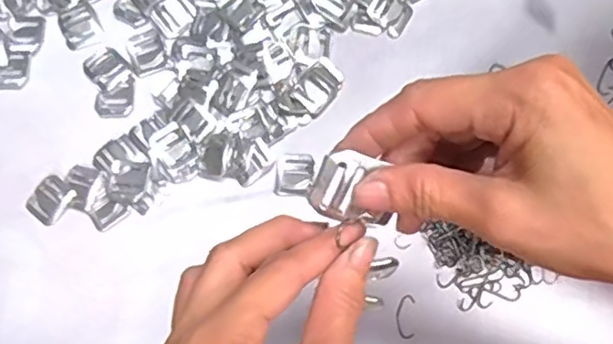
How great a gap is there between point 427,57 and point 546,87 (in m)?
0.349

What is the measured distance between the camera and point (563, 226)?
0.188 m

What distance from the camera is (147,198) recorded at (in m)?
0.504

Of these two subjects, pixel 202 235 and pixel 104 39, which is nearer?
pixel 202 235

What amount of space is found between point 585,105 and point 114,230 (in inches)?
15.59

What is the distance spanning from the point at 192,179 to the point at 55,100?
134mm

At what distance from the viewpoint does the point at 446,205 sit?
0.208 m

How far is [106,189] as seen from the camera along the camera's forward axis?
1.661 ft

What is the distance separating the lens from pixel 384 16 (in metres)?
0.531

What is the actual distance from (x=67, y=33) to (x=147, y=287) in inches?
8.97

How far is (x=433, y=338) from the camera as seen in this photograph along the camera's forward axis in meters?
0.452

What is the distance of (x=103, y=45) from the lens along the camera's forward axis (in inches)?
21.69

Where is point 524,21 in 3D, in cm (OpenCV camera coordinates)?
(18.6, -12.7, 52.3)

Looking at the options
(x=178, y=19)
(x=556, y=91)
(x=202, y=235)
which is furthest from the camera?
(x=178, y=19)

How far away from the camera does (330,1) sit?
532mm

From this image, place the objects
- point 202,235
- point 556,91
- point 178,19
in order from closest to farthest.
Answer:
1. point 556,91
2. point 202,235
3. point 178,19

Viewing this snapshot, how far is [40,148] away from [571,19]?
44.7 centimetres

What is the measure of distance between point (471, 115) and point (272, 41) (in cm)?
34.4

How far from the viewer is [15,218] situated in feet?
1.669

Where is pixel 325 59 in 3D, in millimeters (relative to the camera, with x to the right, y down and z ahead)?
(19, -91, 524)

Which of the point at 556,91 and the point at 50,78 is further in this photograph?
the point at 50,78

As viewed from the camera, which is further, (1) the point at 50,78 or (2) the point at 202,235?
(1) the point at 50,78

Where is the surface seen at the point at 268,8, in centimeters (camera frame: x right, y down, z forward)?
(-2.8, -13.2, 53.6)
